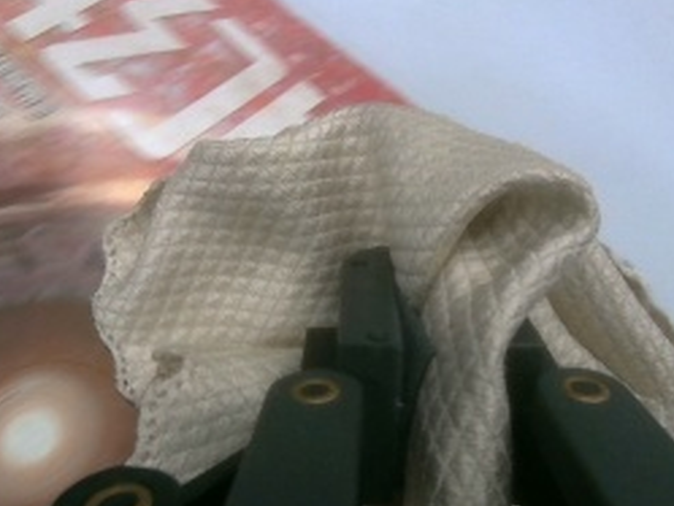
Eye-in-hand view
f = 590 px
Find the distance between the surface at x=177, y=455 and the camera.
Looks like 8.2 centimeters.
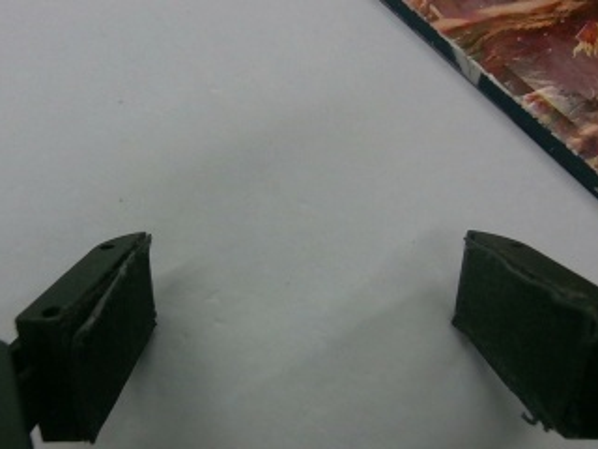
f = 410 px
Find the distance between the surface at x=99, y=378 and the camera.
Looks like 6.4 centimeters.
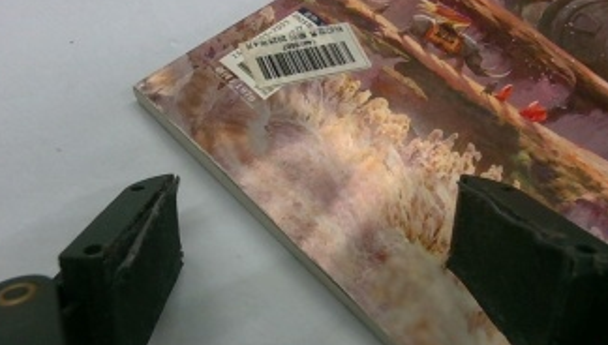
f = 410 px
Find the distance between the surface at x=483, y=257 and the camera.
Looks like 8.5 centimeters.
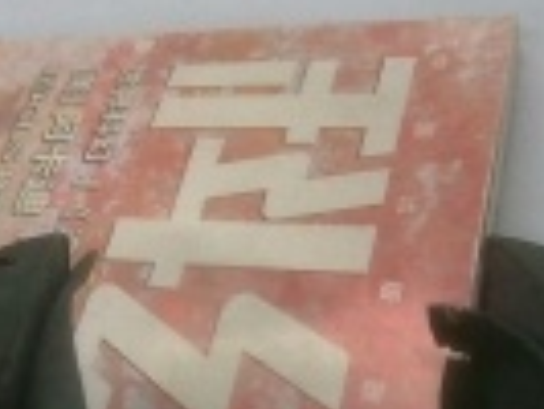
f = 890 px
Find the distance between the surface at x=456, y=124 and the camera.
Looks like 13.3 centimeters.
